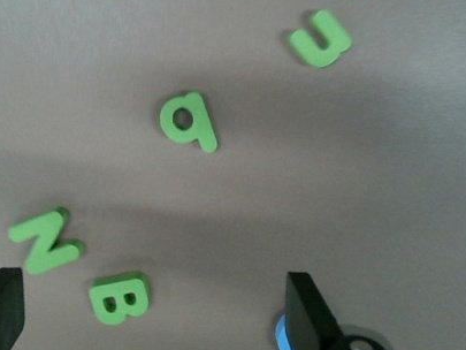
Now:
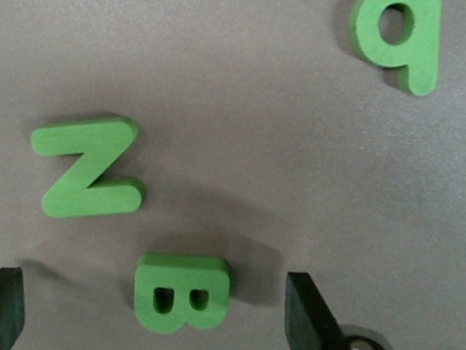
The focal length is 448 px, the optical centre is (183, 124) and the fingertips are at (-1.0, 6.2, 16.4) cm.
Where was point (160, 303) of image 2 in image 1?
[108, 306]
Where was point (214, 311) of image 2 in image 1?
[141, 303]
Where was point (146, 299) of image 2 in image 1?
[100, 306]
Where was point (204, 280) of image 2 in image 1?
[130, 286]
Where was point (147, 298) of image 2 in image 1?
[100, 305]
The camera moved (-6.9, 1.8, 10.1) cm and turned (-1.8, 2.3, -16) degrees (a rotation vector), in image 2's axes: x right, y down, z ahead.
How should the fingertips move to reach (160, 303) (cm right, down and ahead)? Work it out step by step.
In image 1: (108, 306)
Lens distortion: small
Without the rotation = (108, 306) rotated by (1.8, -2.3, 16) degrees = (45, 262)
Disparity in x = 45 - 160 = -115 px
Pixels from centre = 45 - 183 = -138 px
Depth = (focal length × move right - pixels from centre × move ahead) / disparity = (448 × (-6.9) - (-138) × 10.1) / (-115) = (-3091.2 - (-1393.8)) / (-115) = -1697.4 / (-115) = 14.8 cm
Right of the camera = (x - centre x) × depth / focal length = (160 - 183) × 14.8 / 448 = -0.8 cm
Down from the camera = (y - centre y) × depth / focal length = (303 - 124) × 14.8 / 448 = 5.9 cm
From the fingertips = (right, down, depth) - fingertips = (-0.8, 5.9, 14.8) - (-1.0, 6.2, 16.4) = (0.2, -0.3, -1.6) cm
Is that point where the fingertips would close? yes
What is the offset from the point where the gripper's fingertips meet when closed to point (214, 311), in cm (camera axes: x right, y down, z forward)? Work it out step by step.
In image 1: (141, 303)
Lens distortion: small
Without the rotation = (141, 303) rotated by (1.8, -2.3, 16) degrees = (78, 267)
Disparity in x = 78 - 214 = -136 px
Pixels from centre = 78 - 183 = -105 px
Depth = (focal length × move right - pixels from centre × move ahead) / disparity = (448 × (-6.9) - (-105) × 10.1) / (-136) = (-3091.2 - (-1060.5)) / (-136) = -2030.7 / (-136) = 14.9 cm
Right of the camera = (x - centre x) × depth / focal length = (214 - 183) × 14.9 / 448 = 1.0 cm
Down from the camera = (y - centre y) × depth / focal length = (311 - 124) × 14.9 / 448 = 6.2 cm
From the fingertips = (right, down, depth) - fingertips = (1.0, 6.2, 14.9) - (-1.0, 6.2, 16.4) = (2.0, 0.0, -1.5) cm
Is that point where the fingertips would close? maybe
